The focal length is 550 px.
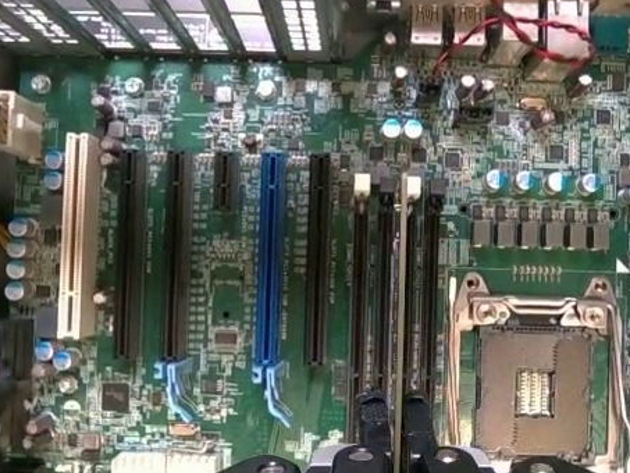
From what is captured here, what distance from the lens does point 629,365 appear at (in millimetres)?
227

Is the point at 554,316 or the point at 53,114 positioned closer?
the point at 554,316

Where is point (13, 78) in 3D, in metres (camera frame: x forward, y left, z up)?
(0.252, 0.133, 0.070)

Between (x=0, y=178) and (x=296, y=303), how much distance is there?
139mm

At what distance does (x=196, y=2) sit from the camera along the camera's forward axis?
0.200 metres

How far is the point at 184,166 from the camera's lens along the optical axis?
0.235 meters

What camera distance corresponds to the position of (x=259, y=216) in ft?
0.769

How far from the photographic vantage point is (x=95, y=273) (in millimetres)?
241

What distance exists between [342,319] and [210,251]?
0.065m

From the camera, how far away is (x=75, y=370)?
9.52 inches

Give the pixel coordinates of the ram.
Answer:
(402,295)

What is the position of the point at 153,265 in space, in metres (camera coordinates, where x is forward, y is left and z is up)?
(0.242, 0.070, -0.013)

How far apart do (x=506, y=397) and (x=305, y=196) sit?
12.3 centimetres

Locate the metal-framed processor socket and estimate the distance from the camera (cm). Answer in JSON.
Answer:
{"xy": [538, 379], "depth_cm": 22.8}

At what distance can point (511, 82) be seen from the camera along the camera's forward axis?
0.240 m

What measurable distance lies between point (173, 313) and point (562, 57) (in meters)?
0.188

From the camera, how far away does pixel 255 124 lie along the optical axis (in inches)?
9.65
